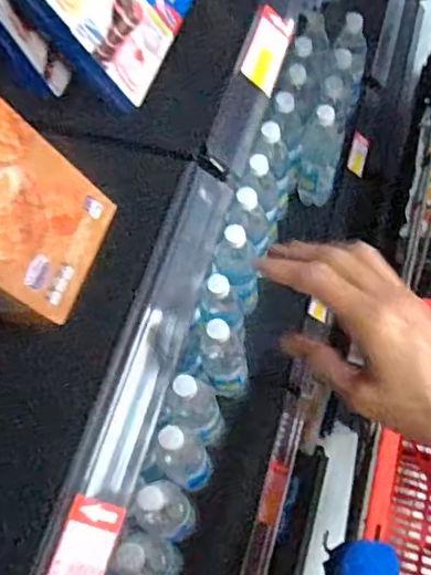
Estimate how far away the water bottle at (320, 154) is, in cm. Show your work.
Edges: (331, 104), (309, 205)
Real size ~ 17.8 cm
Apparent size = sqrt((331 - 309)**2 + (205 - 104)**2) = 103 px
Focal length ~ 630 px
Distance = focal length * real size / apparent size = 630 * 17.8 / 103 = 108.9 cm
